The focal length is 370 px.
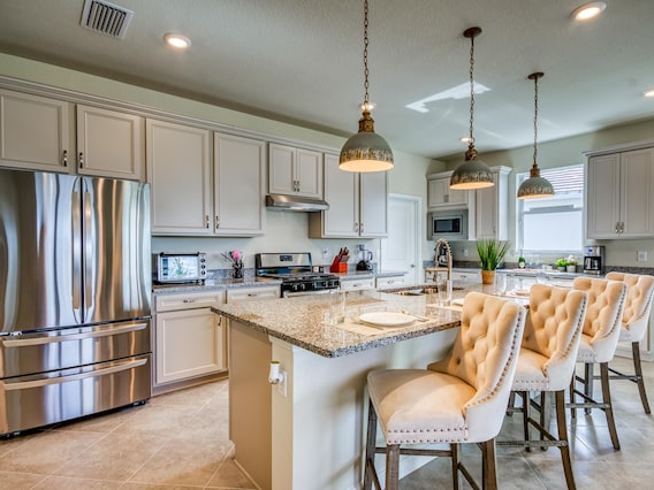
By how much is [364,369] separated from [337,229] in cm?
289

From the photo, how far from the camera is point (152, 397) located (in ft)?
10.1

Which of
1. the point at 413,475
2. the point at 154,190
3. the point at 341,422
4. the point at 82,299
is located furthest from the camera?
the point at 154,190

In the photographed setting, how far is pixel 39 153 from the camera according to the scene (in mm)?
2726

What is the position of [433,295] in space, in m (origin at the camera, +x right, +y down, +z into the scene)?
(0.75, 0.35, 2.61)

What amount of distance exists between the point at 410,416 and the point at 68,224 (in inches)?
96.5

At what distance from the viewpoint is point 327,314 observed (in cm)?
190

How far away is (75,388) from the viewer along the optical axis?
2.54 m

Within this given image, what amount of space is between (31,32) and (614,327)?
13.9ft

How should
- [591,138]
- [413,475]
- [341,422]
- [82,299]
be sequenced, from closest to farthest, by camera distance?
1. [341,422]
2. [413,475]
3. [82,299]
4. [591,138]

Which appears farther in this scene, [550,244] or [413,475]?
[550,244]

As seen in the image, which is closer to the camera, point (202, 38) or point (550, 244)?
point (202, 38)

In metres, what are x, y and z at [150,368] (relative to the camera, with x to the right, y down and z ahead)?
(-1.38, 0.97, 2.91)

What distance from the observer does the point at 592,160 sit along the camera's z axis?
4.42 meters

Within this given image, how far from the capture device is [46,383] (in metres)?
2.44

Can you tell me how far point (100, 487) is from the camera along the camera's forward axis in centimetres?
194

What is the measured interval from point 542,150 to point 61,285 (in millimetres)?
5712

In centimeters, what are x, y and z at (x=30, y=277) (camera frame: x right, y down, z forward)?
(-188, 21, 237)

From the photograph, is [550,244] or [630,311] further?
[550,244]

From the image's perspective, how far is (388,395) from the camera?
4.88 ft

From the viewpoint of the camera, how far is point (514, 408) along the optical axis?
236 centimetres

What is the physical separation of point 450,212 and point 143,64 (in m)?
4.59

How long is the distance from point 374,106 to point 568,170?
302 cm
